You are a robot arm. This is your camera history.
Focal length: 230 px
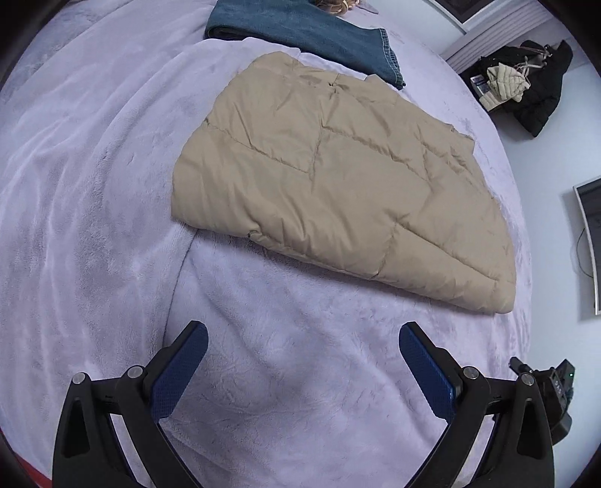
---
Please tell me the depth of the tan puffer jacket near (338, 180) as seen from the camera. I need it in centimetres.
20.6 cm
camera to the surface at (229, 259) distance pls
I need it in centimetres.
19.5 cm
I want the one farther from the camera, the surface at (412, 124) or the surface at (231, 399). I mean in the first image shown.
the surface at (412, 124)
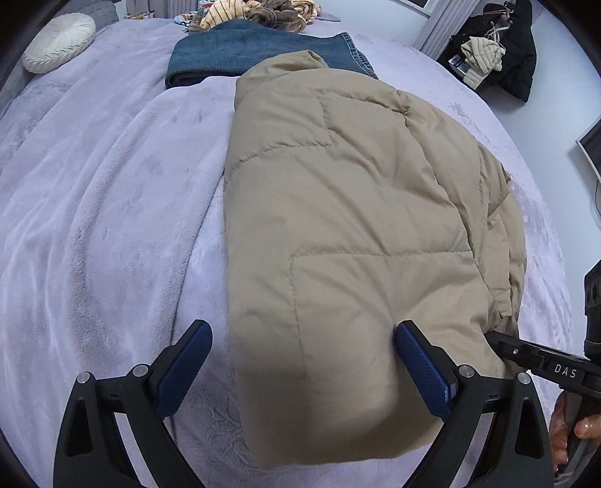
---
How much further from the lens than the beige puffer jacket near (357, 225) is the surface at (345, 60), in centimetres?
25.1 cm
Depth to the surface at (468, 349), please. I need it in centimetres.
11.0 cm
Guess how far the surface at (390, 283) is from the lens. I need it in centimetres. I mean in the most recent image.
11.0 cm
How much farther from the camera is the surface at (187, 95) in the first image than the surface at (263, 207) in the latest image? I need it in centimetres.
7.7 cm
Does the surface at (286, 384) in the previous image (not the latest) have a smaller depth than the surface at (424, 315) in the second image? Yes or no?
no
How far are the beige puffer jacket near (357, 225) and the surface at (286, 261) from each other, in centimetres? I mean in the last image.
3.9 cm
